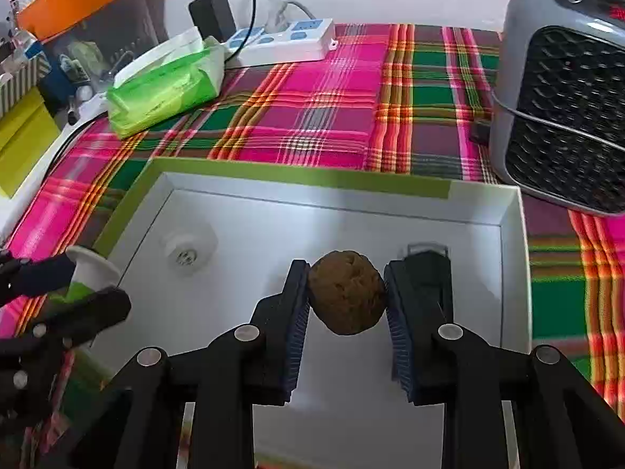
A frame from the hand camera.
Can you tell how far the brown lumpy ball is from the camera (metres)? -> 0.103 meters.
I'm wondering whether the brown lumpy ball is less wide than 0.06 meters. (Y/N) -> Y.
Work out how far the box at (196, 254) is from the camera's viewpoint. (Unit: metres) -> 0.177 meters.
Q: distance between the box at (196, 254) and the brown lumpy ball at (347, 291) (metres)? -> 0.115 meters.
